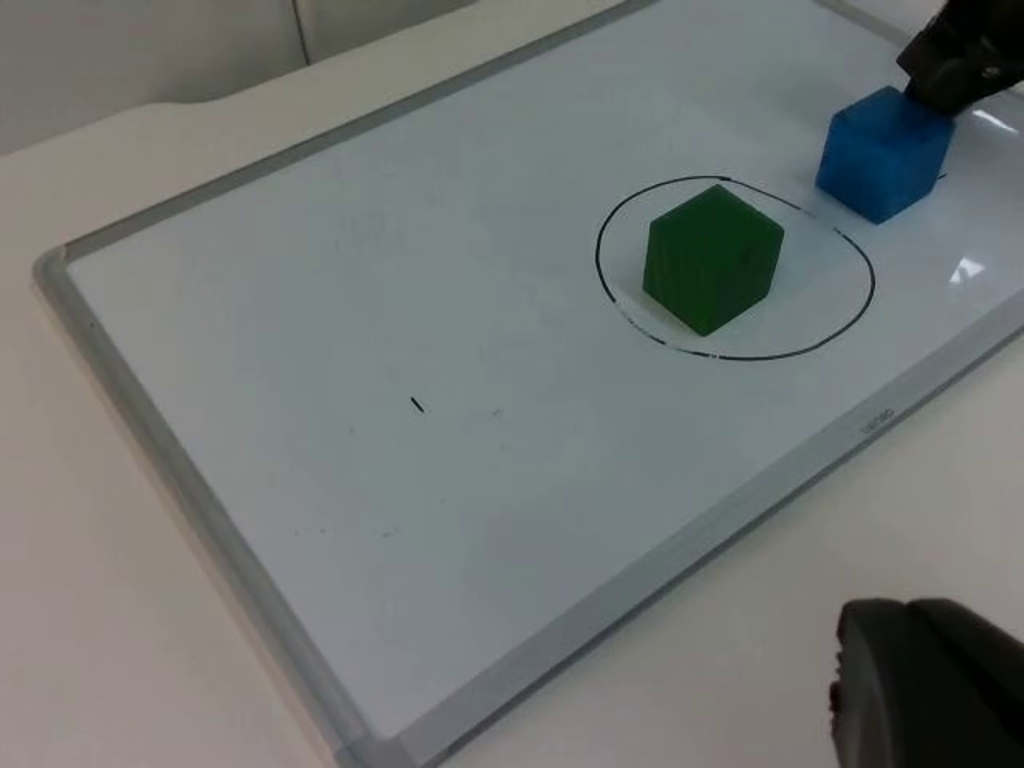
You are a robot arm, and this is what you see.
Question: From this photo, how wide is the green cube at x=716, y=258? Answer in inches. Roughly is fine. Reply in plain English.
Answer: The physical width of the green cube at x=716, y=258 comes out to 3in.

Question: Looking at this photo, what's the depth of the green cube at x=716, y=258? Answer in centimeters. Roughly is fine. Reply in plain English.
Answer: The estimated depth of the green cube at x=716, y=258 from the camera is 50cm.

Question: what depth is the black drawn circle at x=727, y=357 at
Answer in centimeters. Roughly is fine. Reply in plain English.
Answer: The camera is separated from the black drawn circle at x=727, y=357 by 52cm.

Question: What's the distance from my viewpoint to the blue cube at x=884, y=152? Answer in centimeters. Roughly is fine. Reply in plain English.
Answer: The distance from the camera to the blue cube at x=884, y=152 is 56cm.

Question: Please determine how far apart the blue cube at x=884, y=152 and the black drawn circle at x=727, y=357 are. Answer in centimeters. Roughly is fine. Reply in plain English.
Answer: The distance separating the blue cube at x=884, y=152 and the black drawn circle at x=727, y=357 is roughly 16cm.

